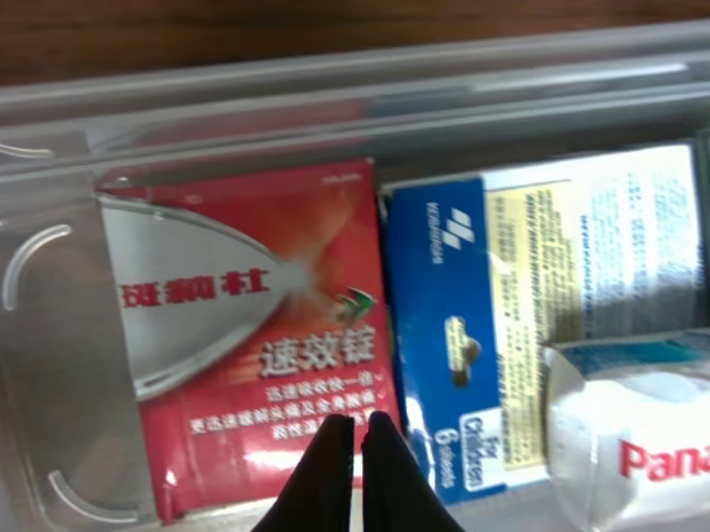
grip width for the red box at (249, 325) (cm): 6
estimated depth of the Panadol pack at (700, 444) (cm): 13
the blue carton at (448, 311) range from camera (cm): 13
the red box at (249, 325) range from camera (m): 0.12
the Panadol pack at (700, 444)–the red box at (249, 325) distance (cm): 12
